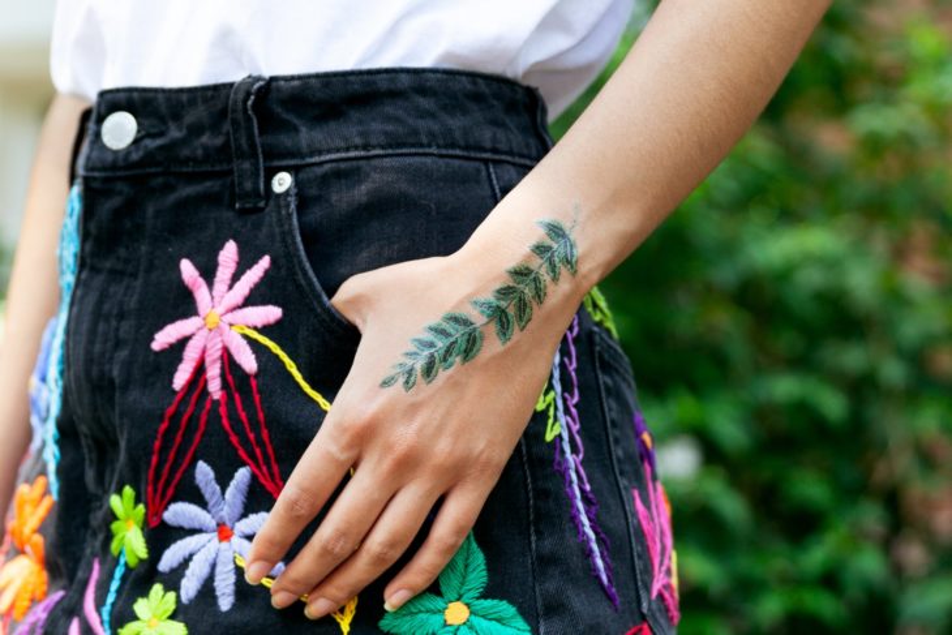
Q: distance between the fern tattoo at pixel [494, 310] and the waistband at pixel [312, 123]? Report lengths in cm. Best guess: 12.6 centimetres.
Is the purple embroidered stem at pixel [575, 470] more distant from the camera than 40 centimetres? Yep.
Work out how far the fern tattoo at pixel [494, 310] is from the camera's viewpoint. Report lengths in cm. Looks like 74.0 centimetres.
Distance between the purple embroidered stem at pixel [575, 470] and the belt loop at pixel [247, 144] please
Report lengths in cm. Around 20.2 centimetres, point to point.
